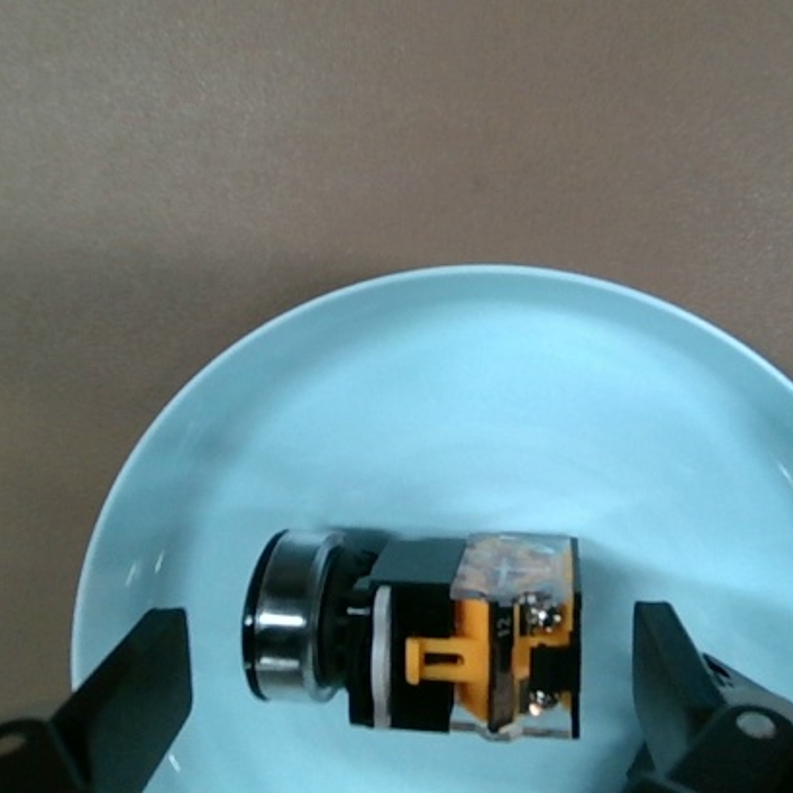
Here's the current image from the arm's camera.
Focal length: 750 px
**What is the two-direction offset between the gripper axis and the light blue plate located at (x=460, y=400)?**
Right: 1.0 centimetres and up: 4.7 centimetres.

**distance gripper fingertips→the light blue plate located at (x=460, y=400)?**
4.9 centimetres.

